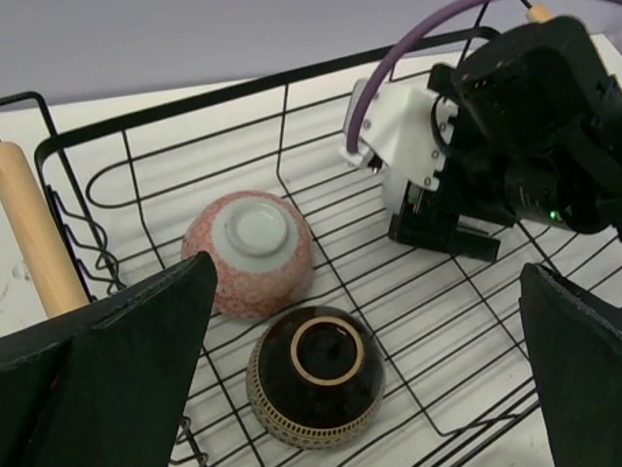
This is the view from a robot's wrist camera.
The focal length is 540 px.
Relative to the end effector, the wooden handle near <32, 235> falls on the left.
